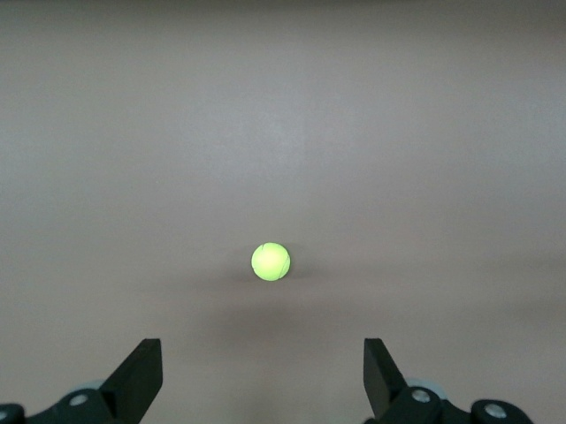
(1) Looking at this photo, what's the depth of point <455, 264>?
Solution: Looks like 0.598 m.
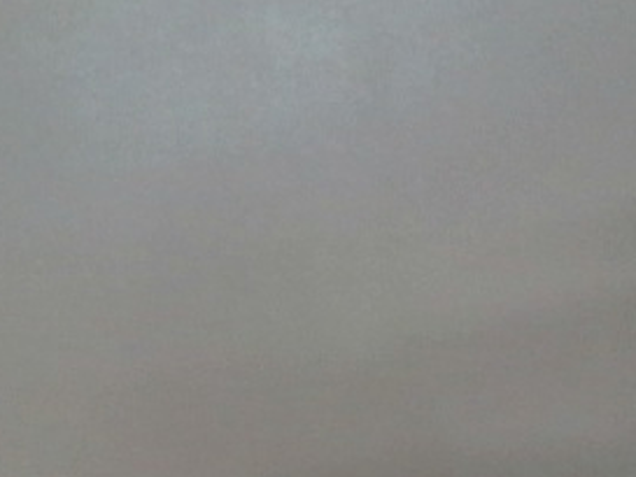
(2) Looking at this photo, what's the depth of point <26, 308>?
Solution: Looks like 0.622 m.
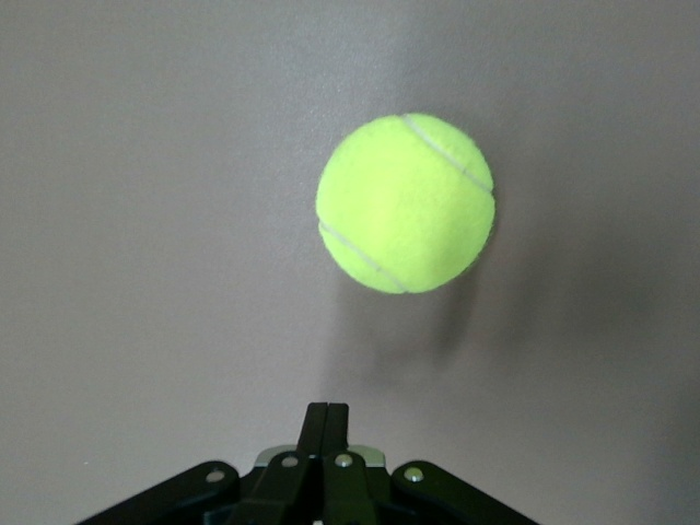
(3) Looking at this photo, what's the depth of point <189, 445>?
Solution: Looks like 0.223 m.
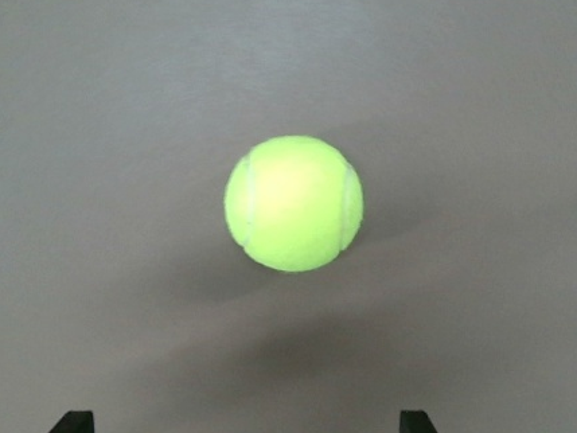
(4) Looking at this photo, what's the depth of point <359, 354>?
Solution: Looks like 0.283 m.
